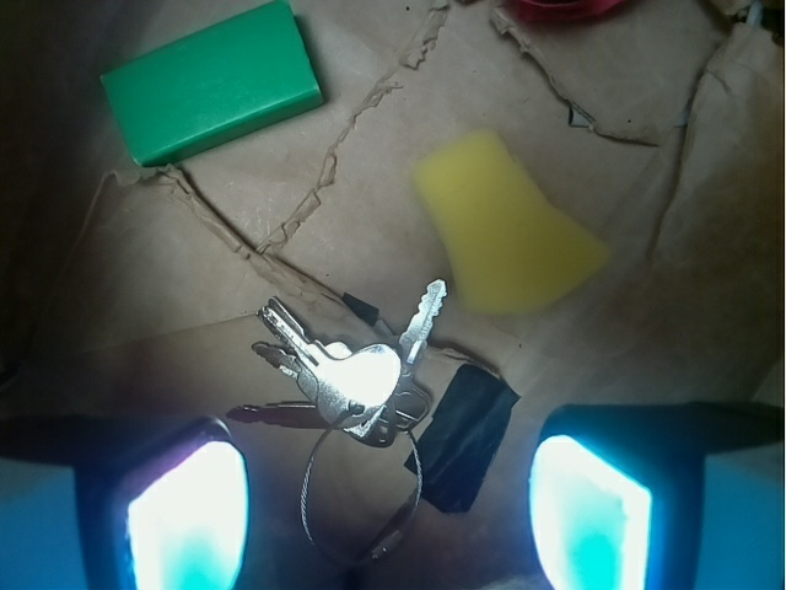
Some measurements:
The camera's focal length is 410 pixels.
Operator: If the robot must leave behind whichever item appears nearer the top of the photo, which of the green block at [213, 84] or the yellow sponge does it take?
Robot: the yellow sponge
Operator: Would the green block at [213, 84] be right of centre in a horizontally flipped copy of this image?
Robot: yes
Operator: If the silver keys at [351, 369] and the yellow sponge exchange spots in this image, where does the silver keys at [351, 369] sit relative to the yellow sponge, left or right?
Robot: right
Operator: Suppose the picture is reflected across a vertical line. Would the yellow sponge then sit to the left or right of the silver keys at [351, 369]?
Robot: left
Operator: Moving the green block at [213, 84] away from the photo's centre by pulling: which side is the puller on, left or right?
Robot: left
